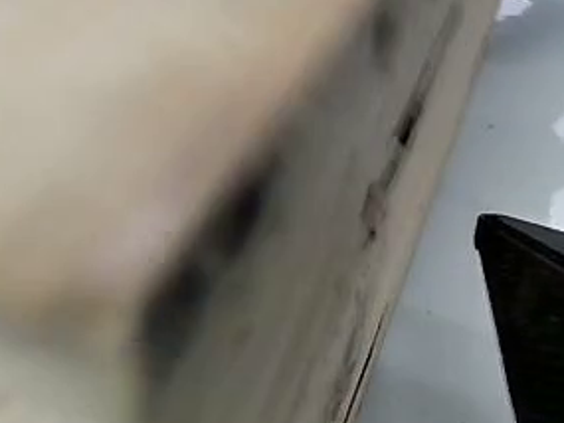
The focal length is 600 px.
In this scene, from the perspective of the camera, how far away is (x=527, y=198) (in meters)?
0.209

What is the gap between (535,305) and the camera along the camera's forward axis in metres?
0.076

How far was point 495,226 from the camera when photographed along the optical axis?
0.299 feet

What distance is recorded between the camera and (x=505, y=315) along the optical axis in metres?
0.086

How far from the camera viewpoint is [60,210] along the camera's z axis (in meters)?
0.067
